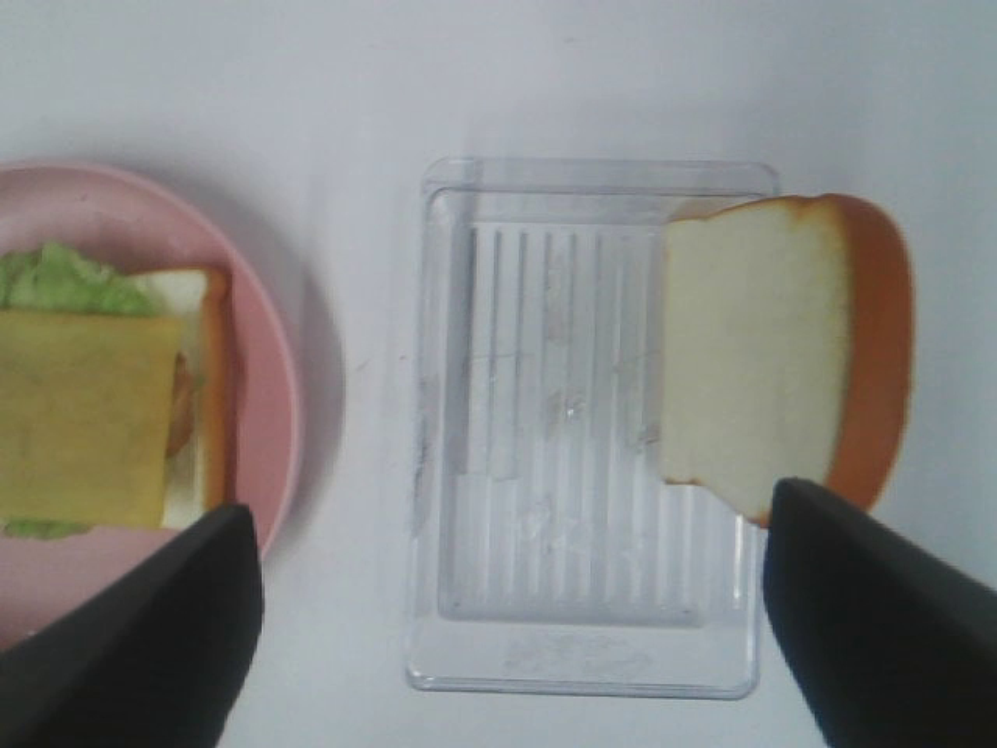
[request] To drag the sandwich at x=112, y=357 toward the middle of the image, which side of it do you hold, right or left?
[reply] Right.
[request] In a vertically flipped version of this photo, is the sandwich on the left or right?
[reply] Left.
